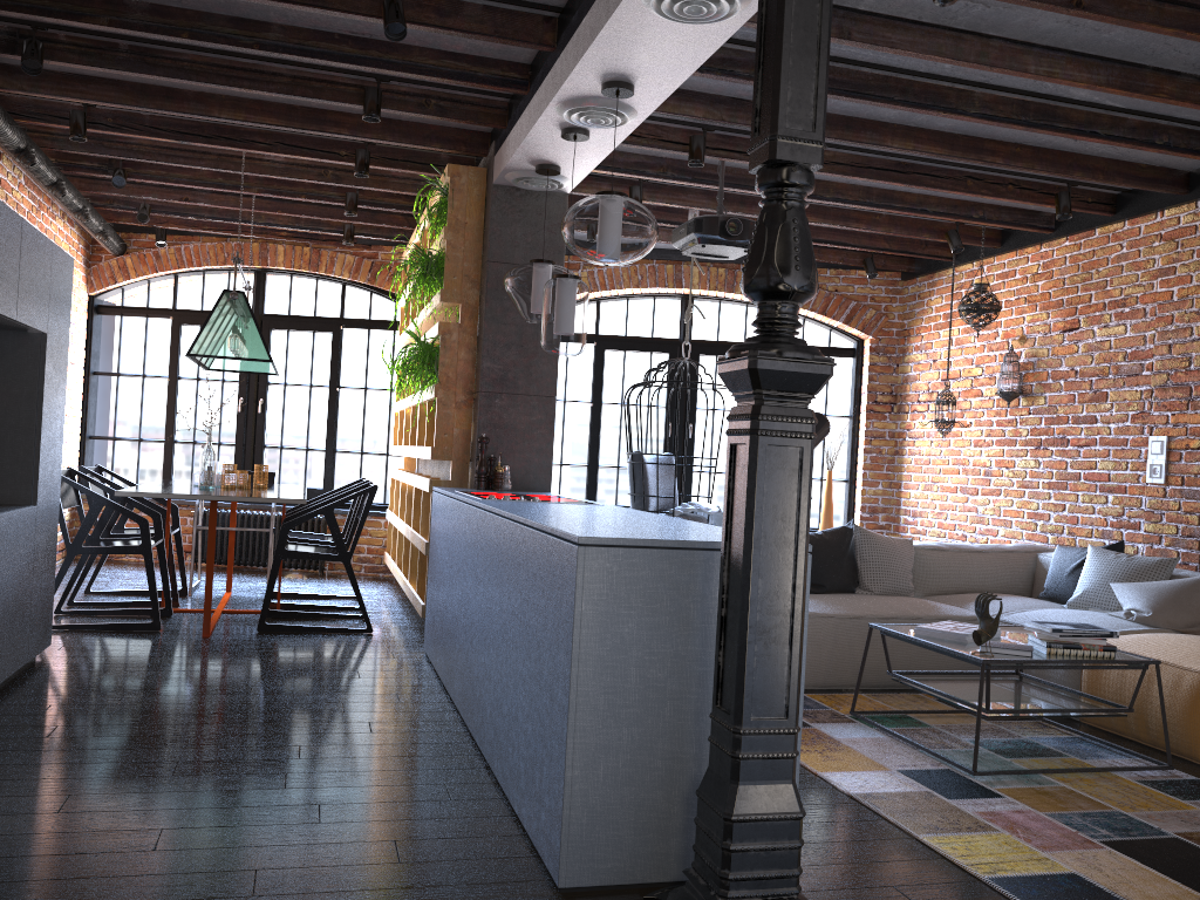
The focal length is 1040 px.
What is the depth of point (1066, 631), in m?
3.901
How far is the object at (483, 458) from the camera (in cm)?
520.7
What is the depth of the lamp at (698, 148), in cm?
520.9
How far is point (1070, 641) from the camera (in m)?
3.893
